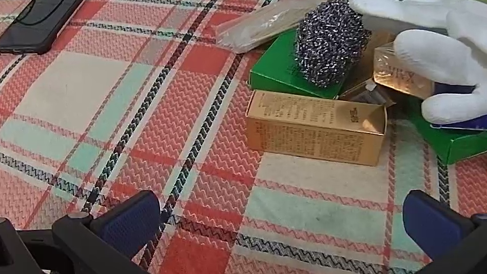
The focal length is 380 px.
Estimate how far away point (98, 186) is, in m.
0.213
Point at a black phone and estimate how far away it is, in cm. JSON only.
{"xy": [36, 27], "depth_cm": 32.1}
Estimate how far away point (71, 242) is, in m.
0.076
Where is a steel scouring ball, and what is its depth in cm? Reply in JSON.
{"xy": [332, 36], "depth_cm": 23.7}
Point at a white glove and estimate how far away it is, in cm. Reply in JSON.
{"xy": [478, 55], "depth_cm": 18.7}
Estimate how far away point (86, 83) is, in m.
0.279
